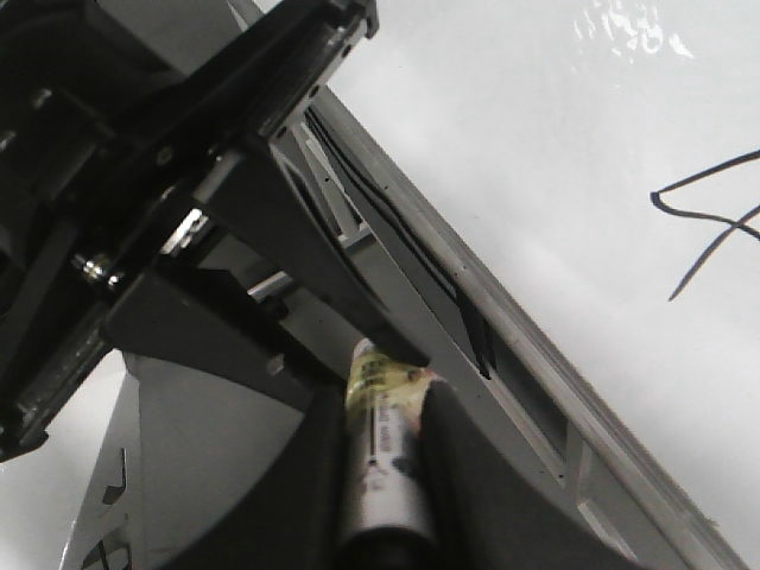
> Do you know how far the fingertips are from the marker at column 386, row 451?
2.4 centimeters
